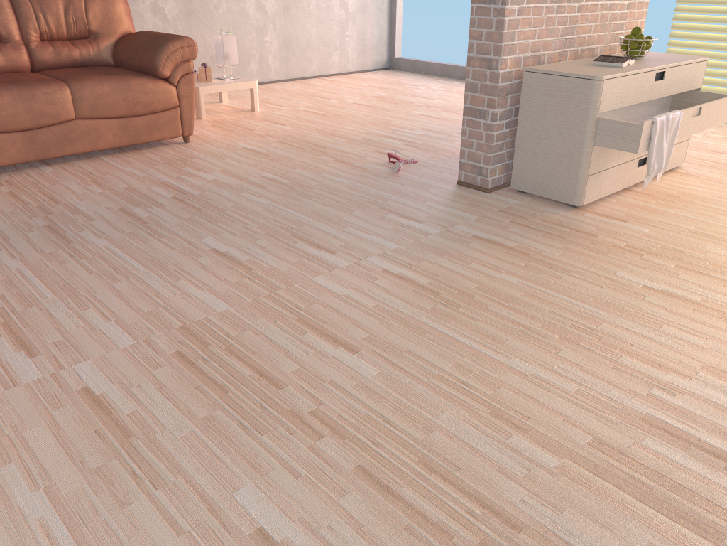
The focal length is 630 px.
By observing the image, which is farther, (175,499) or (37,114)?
(37,114)

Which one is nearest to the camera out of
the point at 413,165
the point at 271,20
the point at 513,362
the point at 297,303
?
the point at 513,362

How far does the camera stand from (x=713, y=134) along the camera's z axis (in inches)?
176

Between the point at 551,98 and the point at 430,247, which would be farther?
the point at 551,98

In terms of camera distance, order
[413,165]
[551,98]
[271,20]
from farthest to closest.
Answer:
[271,20], [413,165], [551,98]

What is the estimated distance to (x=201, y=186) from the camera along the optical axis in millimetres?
3277

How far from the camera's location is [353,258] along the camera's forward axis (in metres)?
2.47

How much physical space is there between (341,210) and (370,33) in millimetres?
4741

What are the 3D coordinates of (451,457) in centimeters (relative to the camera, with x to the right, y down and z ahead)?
(20, 43, 145)

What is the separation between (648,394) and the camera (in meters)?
1.68

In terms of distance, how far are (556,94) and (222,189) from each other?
66.8 inches

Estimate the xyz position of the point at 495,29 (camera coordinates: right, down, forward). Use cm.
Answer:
(61, -113, 292)

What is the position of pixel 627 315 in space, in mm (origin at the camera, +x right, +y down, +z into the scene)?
(867, 139, 2069)

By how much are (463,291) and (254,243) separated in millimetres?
905

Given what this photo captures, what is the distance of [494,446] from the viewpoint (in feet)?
4.89

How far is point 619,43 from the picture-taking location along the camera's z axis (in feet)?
11.0

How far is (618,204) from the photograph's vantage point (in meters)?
3.08

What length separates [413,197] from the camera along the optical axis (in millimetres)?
3151

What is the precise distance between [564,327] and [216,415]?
1102mm

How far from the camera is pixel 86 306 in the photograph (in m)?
2.09

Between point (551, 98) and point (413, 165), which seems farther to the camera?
point (413, 165)

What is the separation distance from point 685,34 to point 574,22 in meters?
2.36

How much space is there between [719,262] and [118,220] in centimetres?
252
